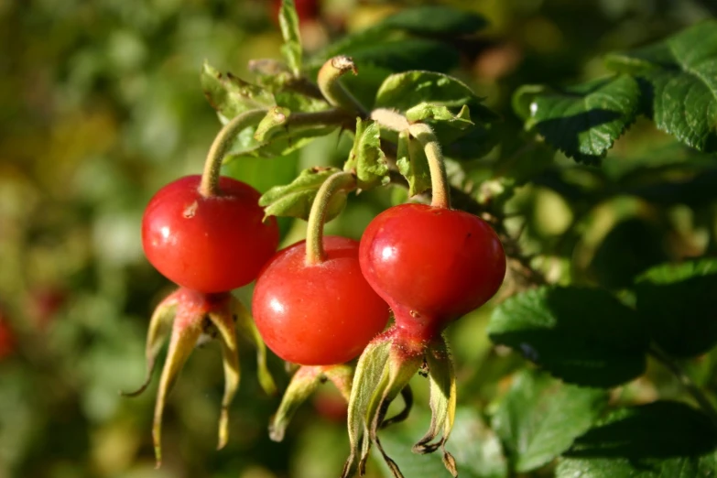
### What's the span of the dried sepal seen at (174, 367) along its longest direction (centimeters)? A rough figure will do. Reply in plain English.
About 3 centimeters, I think.

